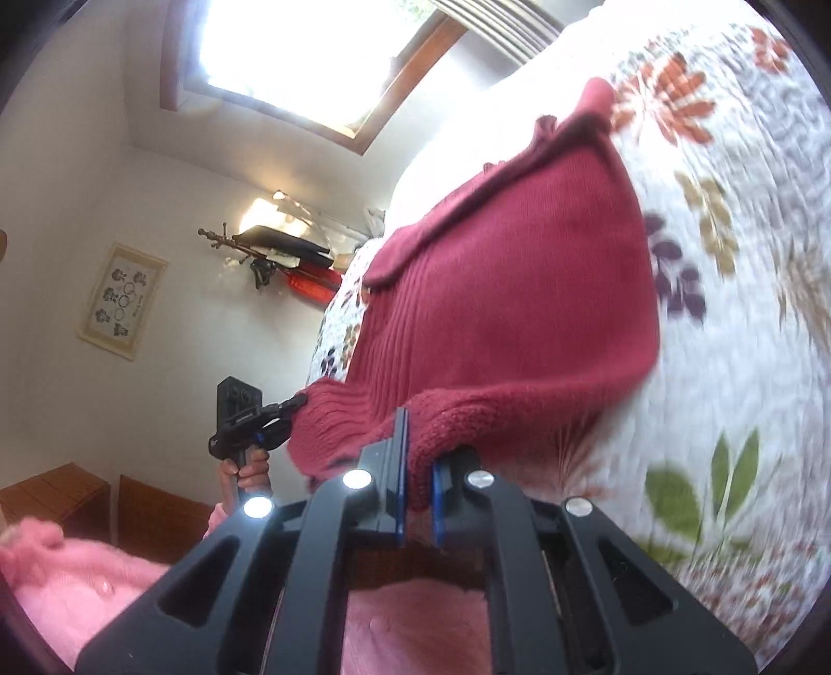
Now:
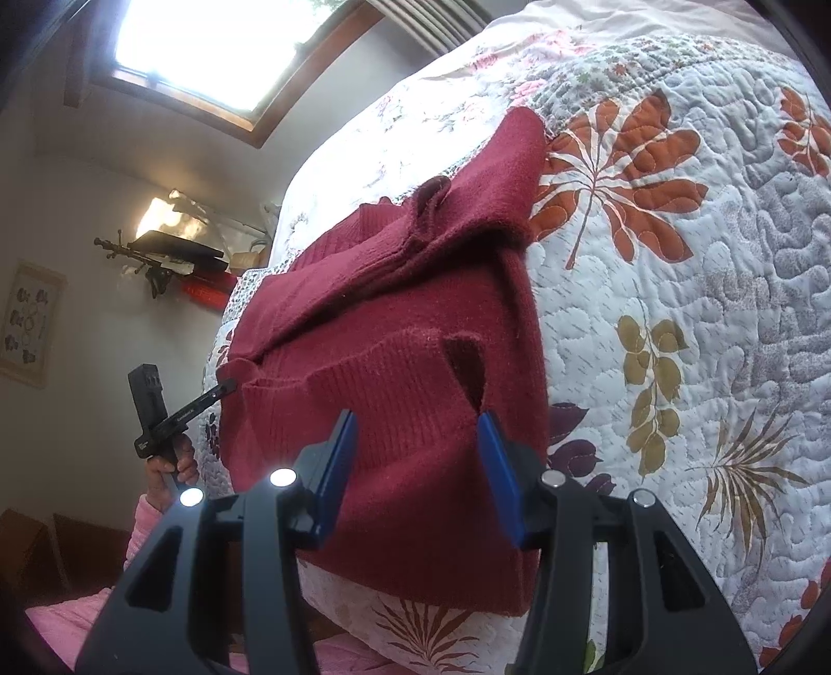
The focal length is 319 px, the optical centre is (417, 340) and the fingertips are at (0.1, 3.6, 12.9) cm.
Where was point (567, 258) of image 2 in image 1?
[635, 141]
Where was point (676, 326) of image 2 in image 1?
[716, 181]
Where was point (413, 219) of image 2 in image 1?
[538, 128]
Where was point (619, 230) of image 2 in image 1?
[665, 130]
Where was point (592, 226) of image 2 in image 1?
[648, 128]
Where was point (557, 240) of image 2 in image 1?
[628, 133]
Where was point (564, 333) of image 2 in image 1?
[642, 177]
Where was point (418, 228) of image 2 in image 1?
[543, 131]
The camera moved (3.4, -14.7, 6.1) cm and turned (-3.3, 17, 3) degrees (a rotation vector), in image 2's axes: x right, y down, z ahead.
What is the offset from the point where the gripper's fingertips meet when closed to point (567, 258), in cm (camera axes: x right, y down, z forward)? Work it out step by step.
Match in image 1: (635, 141)
Lens distortion: too large to triangulate
Depth by eye ≈ 16.0 cm
Right of the camera ≈ 8.4 cm
Down from the camera ≈ -4.6 cm
From the fingertips = (right, down, depth) − fingertips = (8.4, -4.6, 16.0) − (0.1, 3.6, 12.9) = (8.3, -8.2, 3.1) cm
Would closing now pinch that exact spot? no
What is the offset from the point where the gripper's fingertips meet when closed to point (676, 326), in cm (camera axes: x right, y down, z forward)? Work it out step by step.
Match in image 1: (716, 181)
Lens distortion: too large to triangulate
Depth by eye ≈ 14.7 cm
Right of the camera ≈ 15.8 cm
Down from the camera ≈ -0.9 cm
From the fingertips = (right, down, depth) − fingertips = (15.8, -0.9, 14.7) − (0.1, 3.6, 12.9) = (15.7, -4.5, 1.8) cm
Would closing now pinch that exact spot? no
